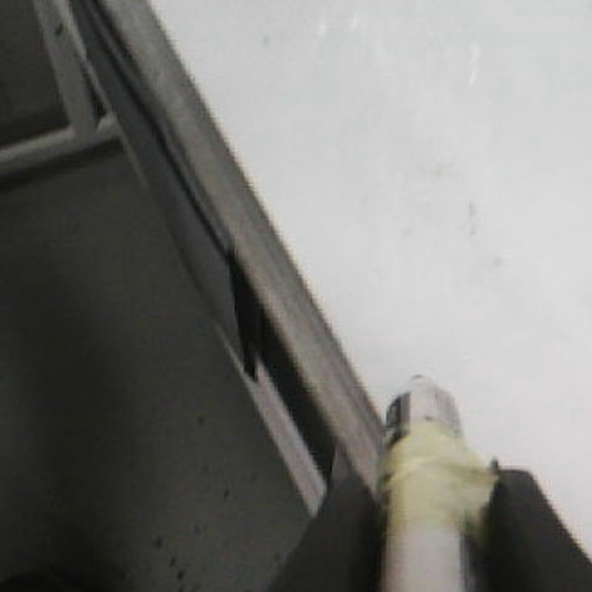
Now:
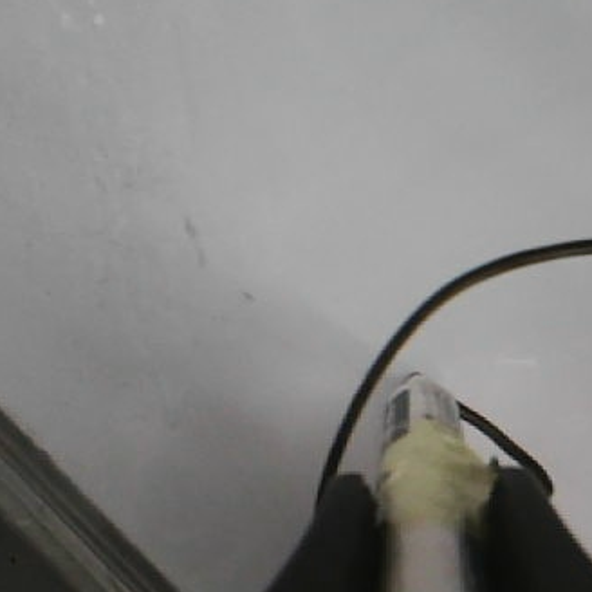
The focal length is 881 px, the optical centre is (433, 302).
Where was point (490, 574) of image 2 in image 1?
on the gripper
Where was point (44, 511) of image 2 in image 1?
[331, 374]
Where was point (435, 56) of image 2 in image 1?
out of view
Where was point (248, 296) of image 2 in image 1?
[497, 260]
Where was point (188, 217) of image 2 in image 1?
[472, 201]
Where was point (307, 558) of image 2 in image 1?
on the gripper
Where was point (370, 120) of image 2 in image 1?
out of view
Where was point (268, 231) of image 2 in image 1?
[521, 220]
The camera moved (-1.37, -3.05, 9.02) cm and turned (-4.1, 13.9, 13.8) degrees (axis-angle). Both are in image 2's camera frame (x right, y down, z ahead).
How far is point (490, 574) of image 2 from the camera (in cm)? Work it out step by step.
Match in image 1: it moves with the camera, so can't triangulate
Estimated depth ~ 9.8 cm
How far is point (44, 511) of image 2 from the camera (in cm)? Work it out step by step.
Match in image 1: (331, 374)
Lens distortion: small
Without the rotation = (331, 374) rotated by (4.1, -13.9, -13.8) degrees = (121, 363)
Disparity in y = 363 - 511 = -148 px
Pixels from centre = 363 - 302 = 61 px
Depth = (focal length * move down - pixels from centre * move ahead) / disparity = (881 * (-3.05) - 61 * 9.02) / (-148) = (-2687.05 - 550.22) / (-148) = -3237.27 / (-148) = 21.9 cm
